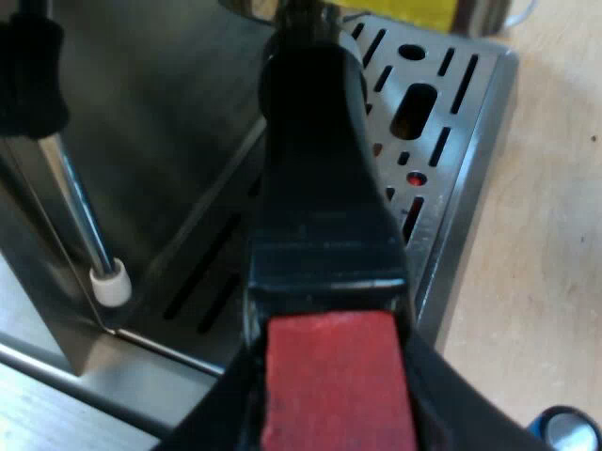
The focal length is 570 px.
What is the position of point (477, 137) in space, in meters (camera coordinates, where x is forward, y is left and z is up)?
(0.328, -0.096, 0.058)

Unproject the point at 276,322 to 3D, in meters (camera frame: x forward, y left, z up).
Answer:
(0.084, 0.005, -0.012)

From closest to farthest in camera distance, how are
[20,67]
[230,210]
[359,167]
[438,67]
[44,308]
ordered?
[359,167] < [20,67] < [44,308] < [230,210] < [438,67]

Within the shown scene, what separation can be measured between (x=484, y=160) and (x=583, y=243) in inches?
3.73

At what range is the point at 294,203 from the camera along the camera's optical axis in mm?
97

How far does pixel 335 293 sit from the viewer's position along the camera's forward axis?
8.4 cm

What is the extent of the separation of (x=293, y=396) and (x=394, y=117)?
0.923 ft

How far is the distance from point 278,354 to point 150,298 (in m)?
0.18

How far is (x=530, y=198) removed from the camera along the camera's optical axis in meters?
0.38

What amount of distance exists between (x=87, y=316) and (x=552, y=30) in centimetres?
48.3

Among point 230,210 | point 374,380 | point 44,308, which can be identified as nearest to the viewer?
point 374,380

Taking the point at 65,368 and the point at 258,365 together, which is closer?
the point at 258,365

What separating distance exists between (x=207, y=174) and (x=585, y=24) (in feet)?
1.42

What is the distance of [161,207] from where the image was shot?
244 mm

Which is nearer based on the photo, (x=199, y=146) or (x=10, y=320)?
(x=10, y=320)

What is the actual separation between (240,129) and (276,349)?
0.23 m

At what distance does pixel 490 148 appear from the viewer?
326mm

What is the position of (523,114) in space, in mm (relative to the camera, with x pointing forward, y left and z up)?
(439, -164, 96)

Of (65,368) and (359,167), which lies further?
(65,368)

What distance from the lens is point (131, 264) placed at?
0.23 m

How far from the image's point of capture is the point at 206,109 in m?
0.26

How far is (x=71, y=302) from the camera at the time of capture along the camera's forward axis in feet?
0.69

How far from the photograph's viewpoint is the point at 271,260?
0.09 m
